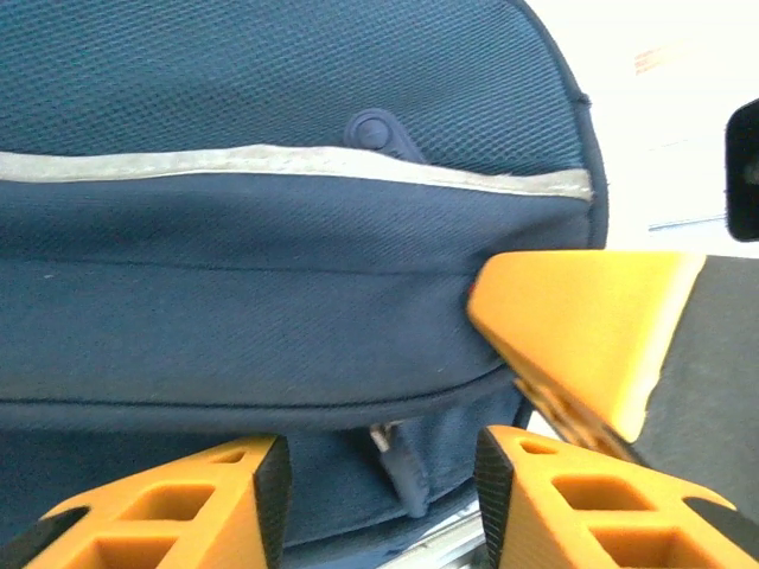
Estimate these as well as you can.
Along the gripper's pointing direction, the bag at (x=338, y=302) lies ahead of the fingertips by 0.015 metres.
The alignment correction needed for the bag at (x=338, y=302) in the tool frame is 0.008 metres left and 0.026 metres up.
